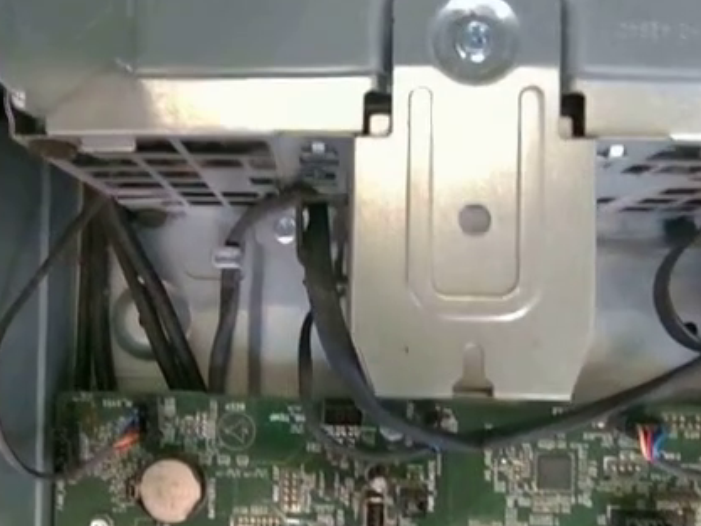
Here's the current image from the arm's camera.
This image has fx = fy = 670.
The coin battery @ x=168, y=489 is approximately 2.0 cm in width.
